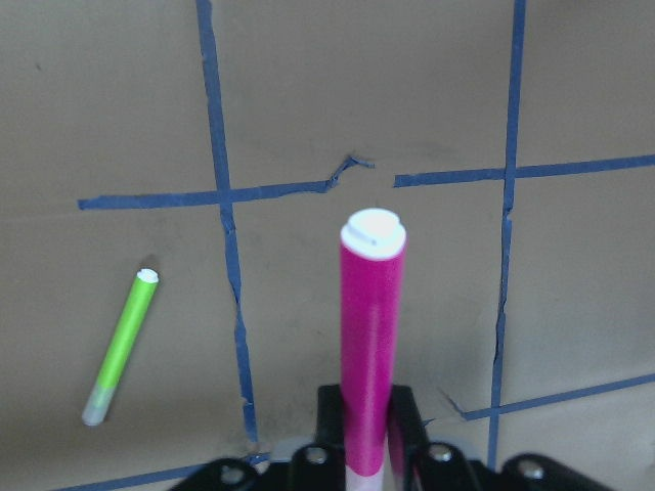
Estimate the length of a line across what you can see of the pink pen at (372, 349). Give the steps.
Physical span ≈ 1.5 cm
Endpoints: (342, 349), (394, 349)
Span in pixels = 394 - 342 = 52 px
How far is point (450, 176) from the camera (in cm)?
39.4
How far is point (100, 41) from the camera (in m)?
0.311
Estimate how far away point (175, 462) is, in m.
0.408
